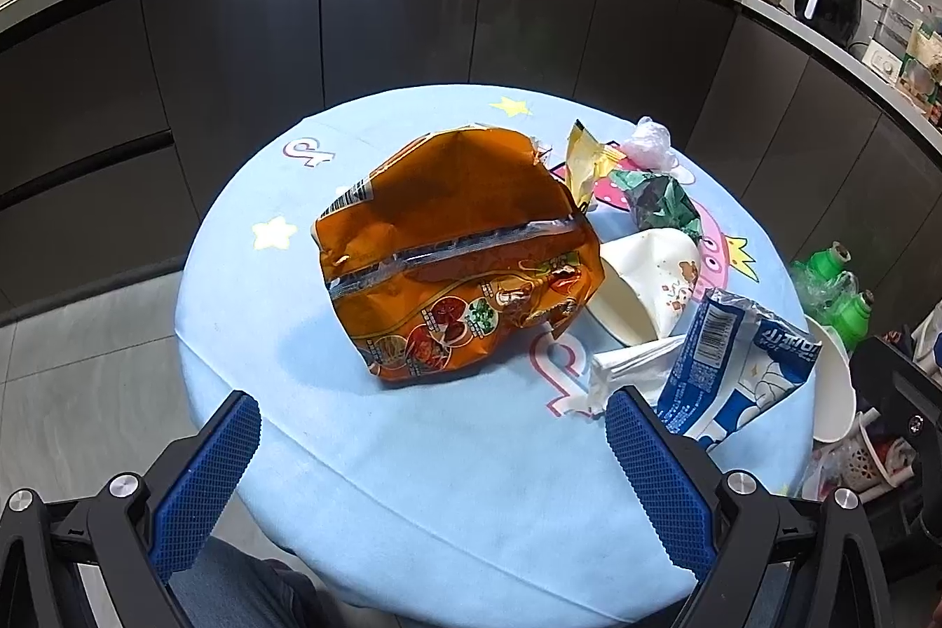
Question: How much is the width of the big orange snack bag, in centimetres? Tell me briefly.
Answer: My estimate is 14.5 centimetres.

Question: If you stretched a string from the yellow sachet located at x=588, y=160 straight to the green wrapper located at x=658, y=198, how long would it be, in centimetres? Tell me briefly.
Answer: It comes to 6.9 centimetres.

